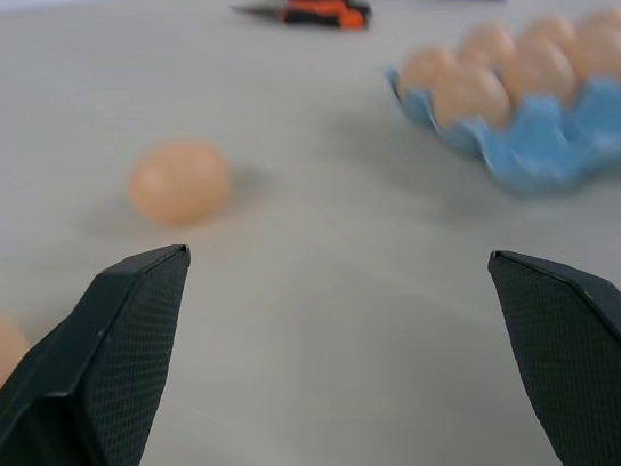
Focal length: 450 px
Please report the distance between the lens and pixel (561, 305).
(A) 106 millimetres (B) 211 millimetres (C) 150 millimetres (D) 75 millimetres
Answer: D
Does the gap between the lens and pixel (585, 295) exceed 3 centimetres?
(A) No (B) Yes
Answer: B
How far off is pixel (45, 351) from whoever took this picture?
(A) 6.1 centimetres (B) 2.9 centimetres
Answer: A
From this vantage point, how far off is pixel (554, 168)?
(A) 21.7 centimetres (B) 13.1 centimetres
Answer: A
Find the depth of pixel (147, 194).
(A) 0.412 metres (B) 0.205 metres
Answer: B
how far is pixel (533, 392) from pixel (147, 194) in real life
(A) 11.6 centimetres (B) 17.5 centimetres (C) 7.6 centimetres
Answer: B
